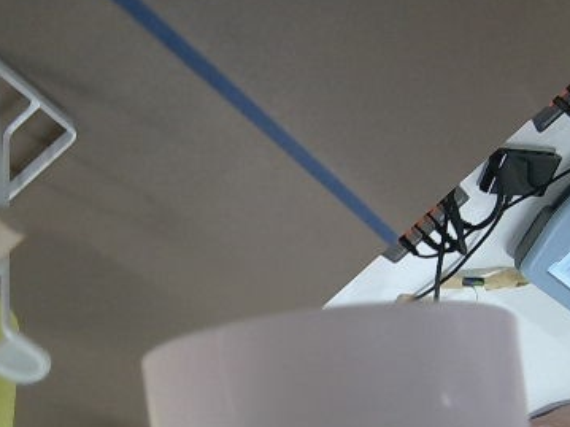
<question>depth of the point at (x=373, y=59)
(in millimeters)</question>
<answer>around 451 millimeters</answer>
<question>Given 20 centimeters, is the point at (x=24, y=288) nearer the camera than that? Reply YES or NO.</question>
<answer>NO</answer>
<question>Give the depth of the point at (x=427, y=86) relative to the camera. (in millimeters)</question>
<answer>around 474 millimeters</answer>
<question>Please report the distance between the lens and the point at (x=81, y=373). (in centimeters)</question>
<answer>around 51.6 centimeters</answer>
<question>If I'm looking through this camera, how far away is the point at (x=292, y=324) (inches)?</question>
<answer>around 4.2 inches</answer>
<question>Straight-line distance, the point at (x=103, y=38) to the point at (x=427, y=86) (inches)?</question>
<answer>around 8.0 inches</answer>
